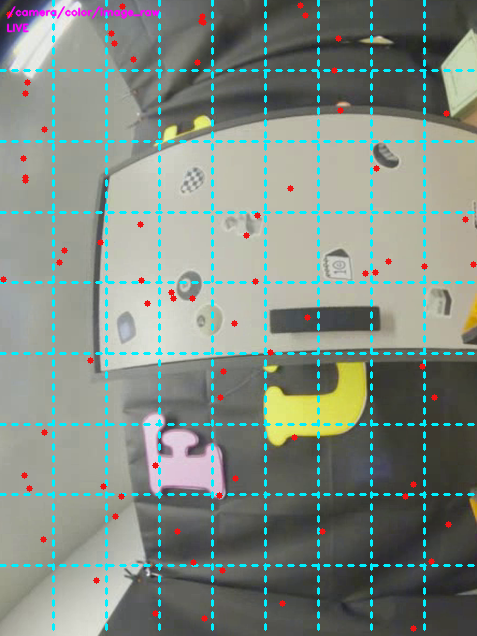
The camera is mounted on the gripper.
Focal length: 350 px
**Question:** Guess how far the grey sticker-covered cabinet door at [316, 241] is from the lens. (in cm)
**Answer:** 46.6 centimetres

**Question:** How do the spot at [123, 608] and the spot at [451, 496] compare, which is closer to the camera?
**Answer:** the spot at [451, 496]

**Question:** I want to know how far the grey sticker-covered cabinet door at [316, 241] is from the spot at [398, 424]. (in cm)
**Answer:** 63.1 centimetres

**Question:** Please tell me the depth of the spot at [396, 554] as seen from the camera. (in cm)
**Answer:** 72.5 centimetres

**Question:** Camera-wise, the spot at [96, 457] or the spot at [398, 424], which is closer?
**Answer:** the spot at [398, 424]

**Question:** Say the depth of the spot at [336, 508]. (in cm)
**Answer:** 83.2 centimetres

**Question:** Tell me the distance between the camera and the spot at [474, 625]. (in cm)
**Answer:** 41.5 centimetres

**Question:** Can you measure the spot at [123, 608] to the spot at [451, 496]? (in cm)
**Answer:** 142.3 centimetres

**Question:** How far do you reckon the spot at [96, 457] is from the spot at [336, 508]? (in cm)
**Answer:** 230.0 centimetres

